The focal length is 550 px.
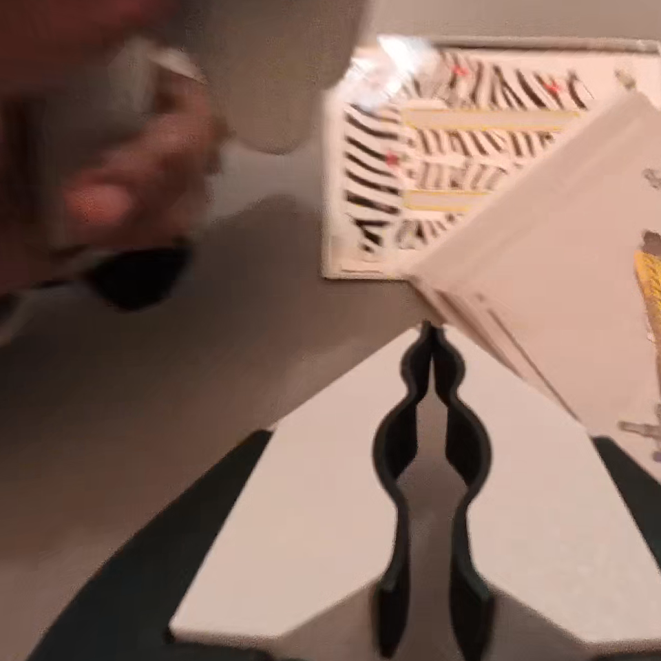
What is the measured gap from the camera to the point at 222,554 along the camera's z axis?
0.253ft

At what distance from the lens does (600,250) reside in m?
0.214

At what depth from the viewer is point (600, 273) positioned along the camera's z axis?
212 mm

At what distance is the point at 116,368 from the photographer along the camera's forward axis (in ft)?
0.784

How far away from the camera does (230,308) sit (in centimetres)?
23.7

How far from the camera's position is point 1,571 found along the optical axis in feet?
0.755

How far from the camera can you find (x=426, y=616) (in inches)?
7.94

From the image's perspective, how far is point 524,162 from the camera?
0.230 meters

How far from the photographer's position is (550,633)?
0.206 feet
